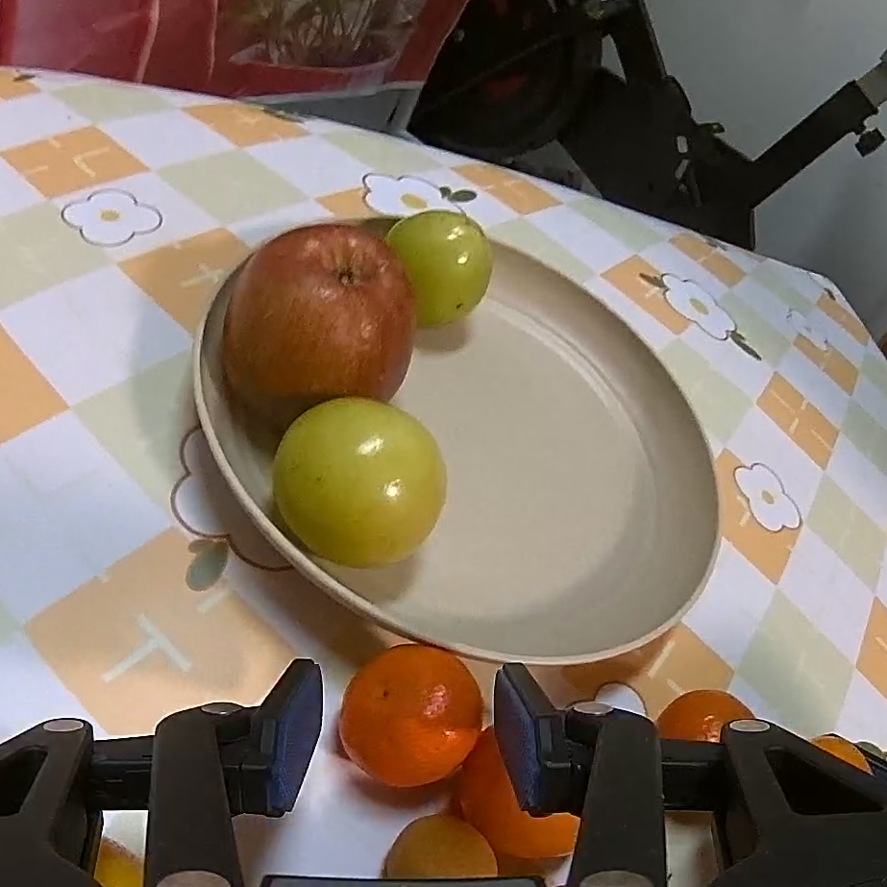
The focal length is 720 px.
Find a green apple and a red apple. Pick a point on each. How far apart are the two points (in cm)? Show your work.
Green apple: at (357, 468), depth ≈ 18.1 cm
Red apple: at (320, 307), depth ≈ 19.4 cm
Difference across the image ≈ 4.7 cm
Depth difference = 19.4 − 18.1 = 1.3 cm
Total distance = √(difference across the image² + depth difference²) = √(4.7² + 1.3²) = 4.9 cm
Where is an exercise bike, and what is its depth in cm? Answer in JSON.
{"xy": [517, 82], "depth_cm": 113.9}
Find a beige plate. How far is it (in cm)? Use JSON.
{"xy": [571, 546], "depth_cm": 24.6}
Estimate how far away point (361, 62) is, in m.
1.01
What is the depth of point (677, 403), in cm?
28.1
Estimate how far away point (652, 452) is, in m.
0.28
